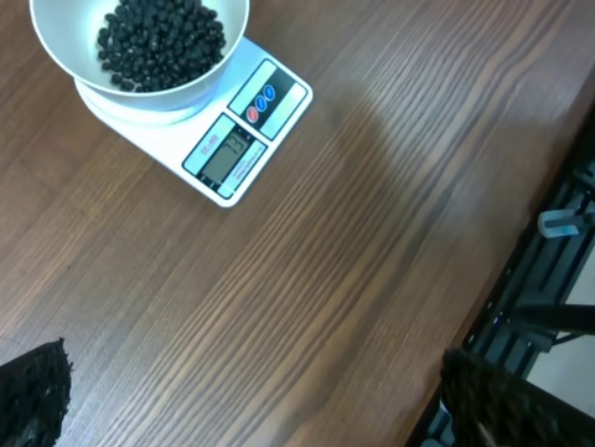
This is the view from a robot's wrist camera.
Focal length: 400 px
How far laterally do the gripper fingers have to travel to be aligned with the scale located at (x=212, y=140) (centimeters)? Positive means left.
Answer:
5.0
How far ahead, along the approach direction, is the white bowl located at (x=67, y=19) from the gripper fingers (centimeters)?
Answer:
30.6
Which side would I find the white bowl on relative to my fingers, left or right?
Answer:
left
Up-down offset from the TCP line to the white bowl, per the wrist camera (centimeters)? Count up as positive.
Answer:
8.0
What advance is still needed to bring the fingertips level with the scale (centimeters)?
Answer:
30.4
